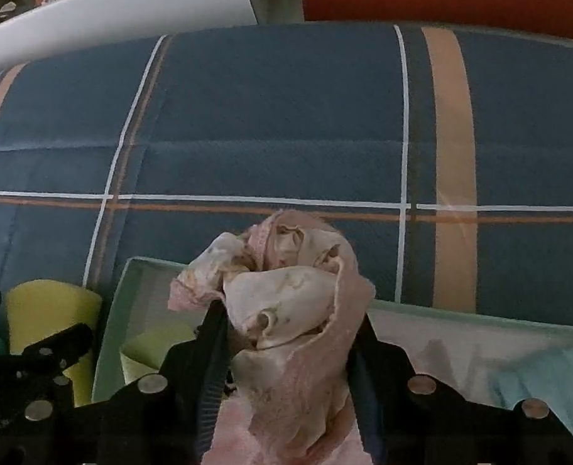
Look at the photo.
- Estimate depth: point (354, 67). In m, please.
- 0.252 m
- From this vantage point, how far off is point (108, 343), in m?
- 0.194 m
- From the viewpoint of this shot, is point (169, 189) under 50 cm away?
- yes
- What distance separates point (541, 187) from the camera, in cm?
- 20.3 cm
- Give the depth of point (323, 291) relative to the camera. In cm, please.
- 10.6 cm
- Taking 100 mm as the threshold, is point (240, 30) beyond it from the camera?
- yes
